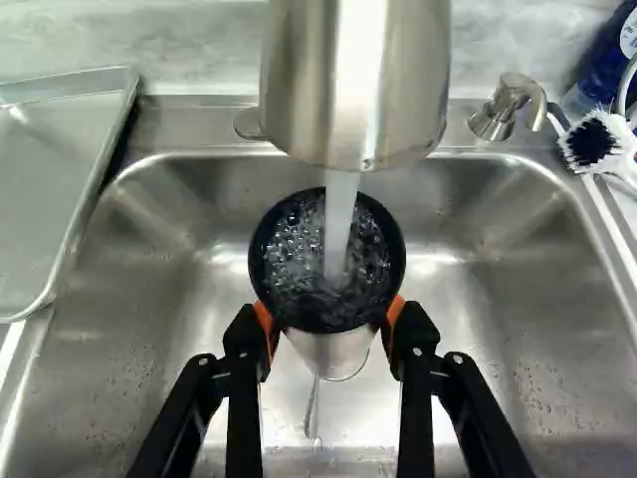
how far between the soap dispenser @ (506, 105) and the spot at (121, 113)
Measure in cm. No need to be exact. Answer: about 45 centimetres
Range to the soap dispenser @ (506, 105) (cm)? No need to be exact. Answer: about 26 centimetres
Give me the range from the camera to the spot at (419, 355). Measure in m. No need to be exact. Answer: about 0.12 metres
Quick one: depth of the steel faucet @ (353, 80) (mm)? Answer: about 49 millimetres
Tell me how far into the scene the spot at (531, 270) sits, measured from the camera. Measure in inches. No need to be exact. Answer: about 12 inches
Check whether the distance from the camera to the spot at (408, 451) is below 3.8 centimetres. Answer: no
